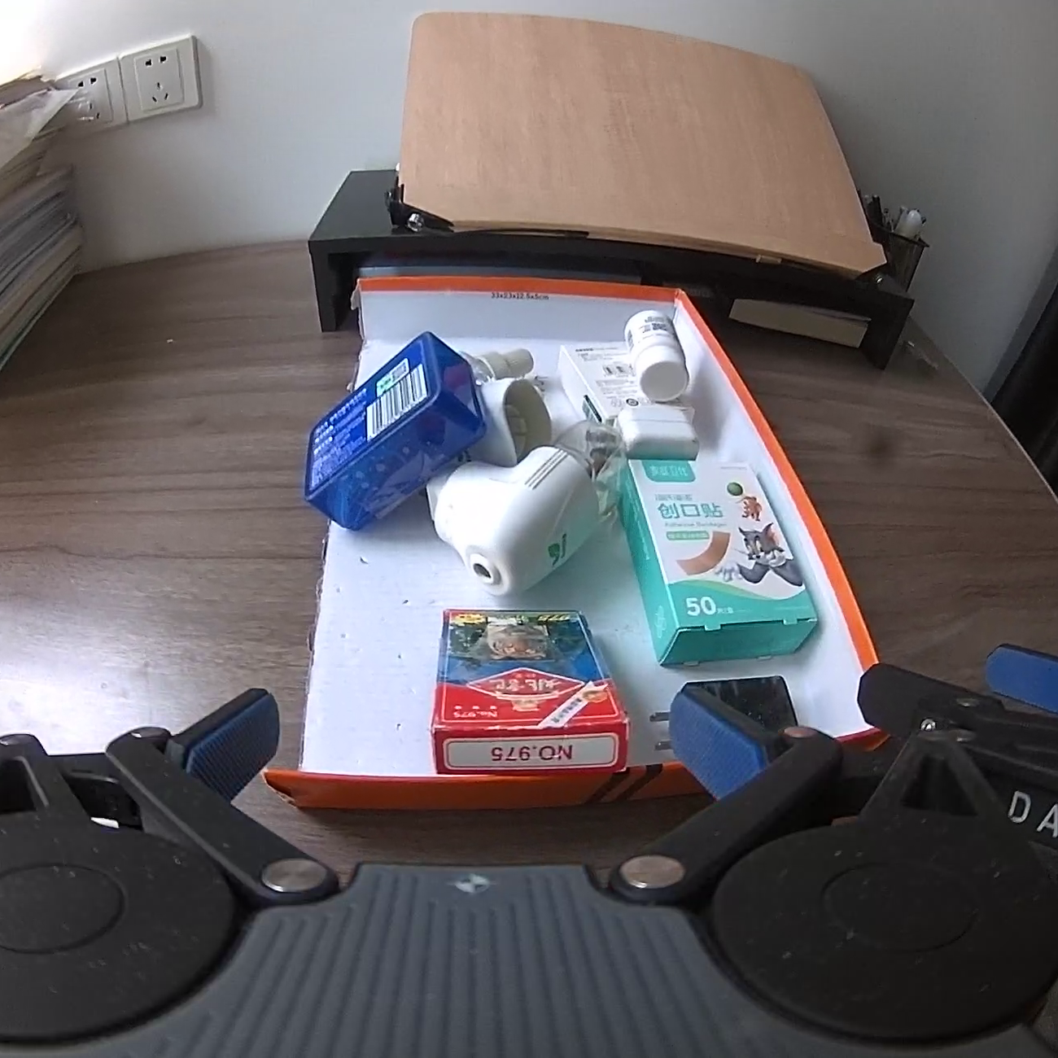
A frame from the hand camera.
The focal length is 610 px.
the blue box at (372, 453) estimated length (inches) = 4
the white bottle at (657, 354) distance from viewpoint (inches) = 12
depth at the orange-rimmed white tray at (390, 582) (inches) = 11
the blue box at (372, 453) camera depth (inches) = 10
